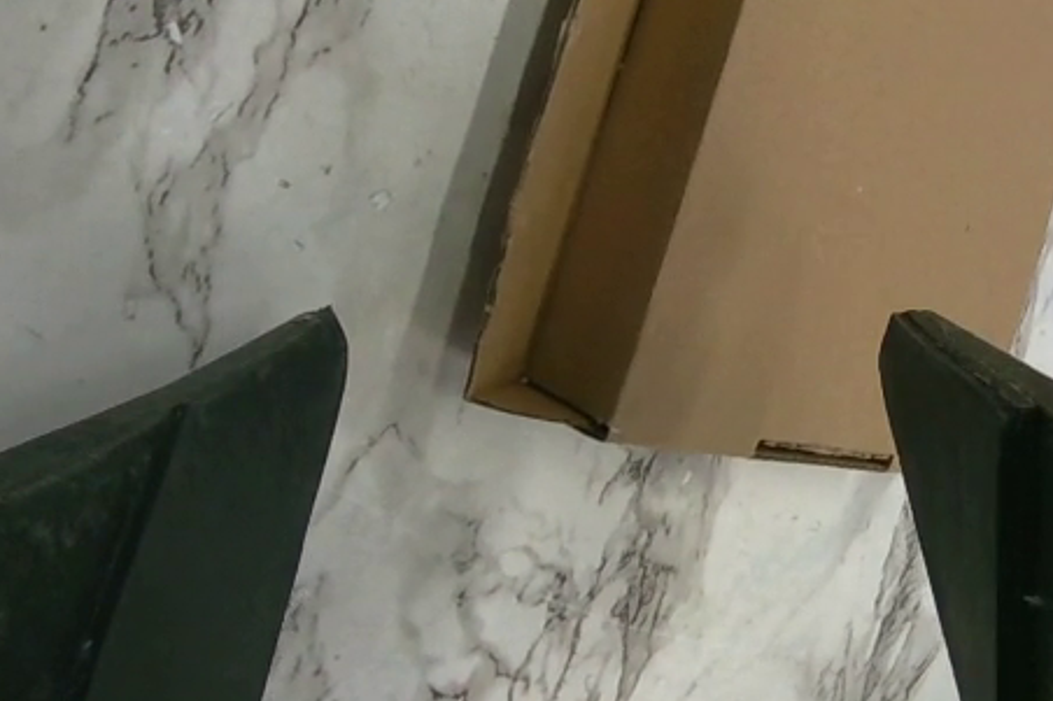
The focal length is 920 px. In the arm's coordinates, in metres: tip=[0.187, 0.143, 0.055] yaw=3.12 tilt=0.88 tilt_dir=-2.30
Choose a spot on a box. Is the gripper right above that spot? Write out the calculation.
Box: pixel (837, 24)
Spot straight below the gripper: (505, 278)
Gap right in the image ≈ 0.063 m
Gap up in the image ≈ 0.046 m
Image right, in the arm's axes = (cos(yaw), sin(yaw)) = (cos(3.12), sin(3.12)) = (-1.000, 0.022)
Image up, in the arm's axes = (-sin(yaw), cos(yaw)) = (-0.022, -1.000)
Move = gap right * image right + gap up * image up = 0.063 * (-1.000, 0.022) + 0.046 * (-0.022, -1.000) = (-0.064, -0.045) m
New position = tip + move = (0.187, 0.143) + (-0.064, -0.045) = (0.123, 0.098) m
Length of the move = sqrt((-0.064)^2 + (-0.045)^2) = 0.078 m
Lined up (within 0.02 m)? 0.078 >= 0.02, so no
